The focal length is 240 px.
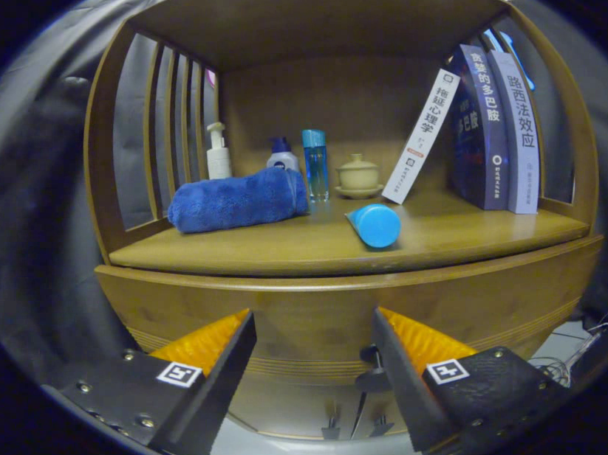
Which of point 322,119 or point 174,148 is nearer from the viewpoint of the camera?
point 174,148

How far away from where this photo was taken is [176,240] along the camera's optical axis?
0.807 feet

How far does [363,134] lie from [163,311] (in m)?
0.469

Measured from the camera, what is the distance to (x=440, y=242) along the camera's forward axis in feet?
0.536

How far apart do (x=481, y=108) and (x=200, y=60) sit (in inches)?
19.96

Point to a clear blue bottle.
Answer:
(316, 165)

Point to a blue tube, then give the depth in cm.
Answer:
(377, 225), 16.0 cm

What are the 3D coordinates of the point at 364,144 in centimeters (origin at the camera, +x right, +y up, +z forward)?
(12.0, 19.1, 45.0)

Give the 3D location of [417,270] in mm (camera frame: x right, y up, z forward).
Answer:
(78, -34, 151)

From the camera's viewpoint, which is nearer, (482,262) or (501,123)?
(482,262)

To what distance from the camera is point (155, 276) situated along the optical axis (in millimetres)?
168

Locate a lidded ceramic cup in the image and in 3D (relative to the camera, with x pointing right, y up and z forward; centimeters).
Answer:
[358, 175], at (8.7, 9.5, 37.3)

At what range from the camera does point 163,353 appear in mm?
84

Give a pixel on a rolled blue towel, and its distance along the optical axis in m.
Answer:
[238,201], 0.261 m

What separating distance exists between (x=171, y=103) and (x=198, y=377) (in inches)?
15.81

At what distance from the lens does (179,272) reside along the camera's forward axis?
0.591ft

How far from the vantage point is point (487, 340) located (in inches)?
5.53

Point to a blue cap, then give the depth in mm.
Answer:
[281, 144], 431 mm

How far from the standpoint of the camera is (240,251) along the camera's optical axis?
19.6cm

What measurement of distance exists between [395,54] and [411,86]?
101mm

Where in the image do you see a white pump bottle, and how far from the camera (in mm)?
(217, 153), 408 mm

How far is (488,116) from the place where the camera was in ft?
0.644
